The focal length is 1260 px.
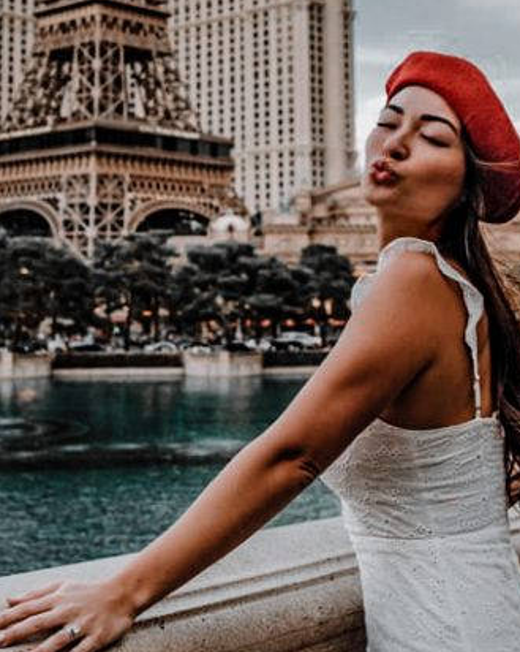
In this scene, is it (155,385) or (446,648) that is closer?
(446,648)

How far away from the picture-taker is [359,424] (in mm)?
2649

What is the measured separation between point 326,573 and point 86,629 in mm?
757

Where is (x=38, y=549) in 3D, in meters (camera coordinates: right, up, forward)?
(-4.32, -4.32, 25.33)

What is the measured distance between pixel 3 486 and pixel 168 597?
30.3 metres

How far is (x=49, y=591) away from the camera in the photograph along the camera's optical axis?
2639 millimetres

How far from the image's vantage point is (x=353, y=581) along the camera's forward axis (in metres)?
3.17

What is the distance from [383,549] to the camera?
111 inches

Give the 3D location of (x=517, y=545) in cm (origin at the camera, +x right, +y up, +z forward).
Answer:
(74, -62, 377)

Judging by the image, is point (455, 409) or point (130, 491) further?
point (130, 491)

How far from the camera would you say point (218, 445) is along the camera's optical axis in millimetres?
40325

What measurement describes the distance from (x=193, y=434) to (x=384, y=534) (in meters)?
41.0

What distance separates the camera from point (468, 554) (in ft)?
9.16

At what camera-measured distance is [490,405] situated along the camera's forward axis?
2.88 metres

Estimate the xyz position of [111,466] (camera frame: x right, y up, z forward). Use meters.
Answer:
(-4.15, -3.86, 35.98)

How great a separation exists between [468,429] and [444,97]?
846mm

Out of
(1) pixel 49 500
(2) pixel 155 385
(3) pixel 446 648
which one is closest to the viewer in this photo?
(3) pixel 446 648

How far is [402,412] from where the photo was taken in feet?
9.05

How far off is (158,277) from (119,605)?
7551 cm

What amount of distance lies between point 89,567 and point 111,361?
222 feet

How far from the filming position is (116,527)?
27551 millimetres

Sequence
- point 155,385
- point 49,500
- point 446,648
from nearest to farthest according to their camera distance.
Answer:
point 446,648, point 49,500, point 155,385

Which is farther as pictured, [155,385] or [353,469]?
[155,385]
